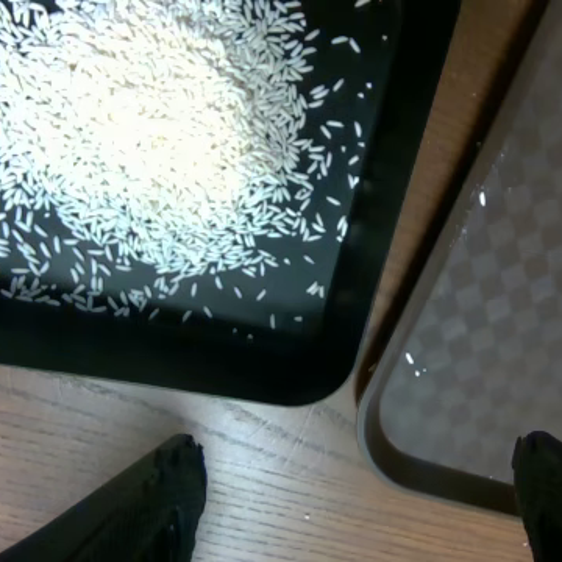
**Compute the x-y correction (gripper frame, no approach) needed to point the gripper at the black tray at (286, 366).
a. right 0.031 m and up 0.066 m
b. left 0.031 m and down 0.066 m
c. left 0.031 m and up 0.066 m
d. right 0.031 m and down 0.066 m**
b.

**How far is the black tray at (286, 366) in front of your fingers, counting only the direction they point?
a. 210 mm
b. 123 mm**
b.

